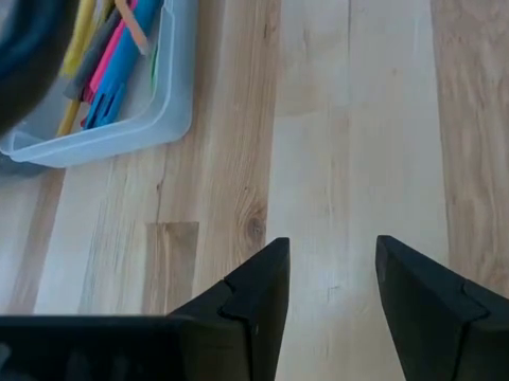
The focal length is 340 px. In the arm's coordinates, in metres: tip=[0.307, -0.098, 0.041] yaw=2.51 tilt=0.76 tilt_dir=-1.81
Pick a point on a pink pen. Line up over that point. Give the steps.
Pink pen: at (90, 91)
Spot straight below the gripper: (366, 271)
Offset right in the image ≈ -0.187 m
Offset up in the image ≈ 0.132 m
Image right, in the arm's axes = (cos(yaw), sin(yaw)) = (cos(2.51), sin(2.51)) = (-0.807, 0.590)
Image up, in the arm's axes = (-sin(yaw), cos(yaw)) = (-0.590, -0.807)
Move = offset right × image right + offset up × image up = -0.187 × (-0.807, 0.590) + 0.132 × (-0.590, -0.807) = (0.073, -0.217) m
Goal = tip + move = (0.307, -0.098) + (0.073, -0.217) = (0.380, -0.315) m
Distance to move = √(0.073² + (-0.217)²) = 0.229 m
Lined up to begin with (within 0.02 m)? 0.229 ≥ 0.02, so no
